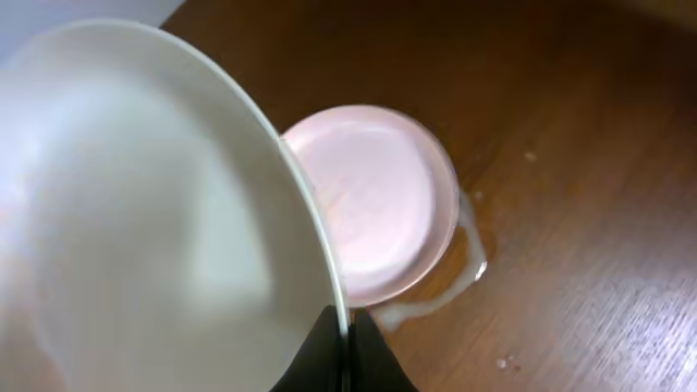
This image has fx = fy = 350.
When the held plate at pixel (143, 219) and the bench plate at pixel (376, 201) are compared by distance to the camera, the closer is the held plate.
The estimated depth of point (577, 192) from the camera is 0.312 metres.
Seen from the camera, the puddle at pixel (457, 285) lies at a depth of 0.303 metres.
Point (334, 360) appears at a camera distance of 0.068 metres.
